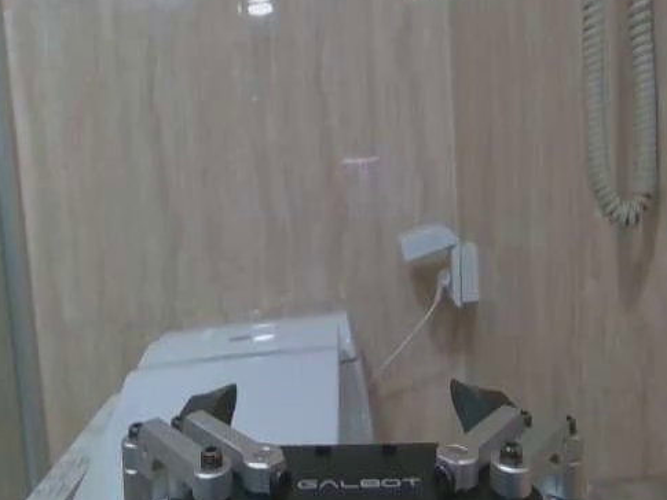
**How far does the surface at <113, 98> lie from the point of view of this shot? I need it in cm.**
107.5

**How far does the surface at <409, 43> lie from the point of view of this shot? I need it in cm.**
105.1

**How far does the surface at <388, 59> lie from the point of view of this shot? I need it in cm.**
105.3

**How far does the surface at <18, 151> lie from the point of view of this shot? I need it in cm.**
108.4

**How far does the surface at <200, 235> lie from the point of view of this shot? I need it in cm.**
107.7

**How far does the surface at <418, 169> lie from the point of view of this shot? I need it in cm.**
104.6

